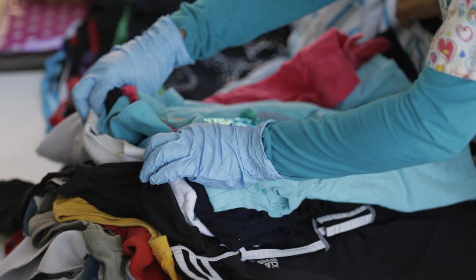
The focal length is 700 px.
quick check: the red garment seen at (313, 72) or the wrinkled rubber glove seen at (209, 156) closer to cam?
the wrinkled rubber glove

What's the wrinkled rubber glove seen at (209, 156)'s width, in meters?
approximately 0.083 metres

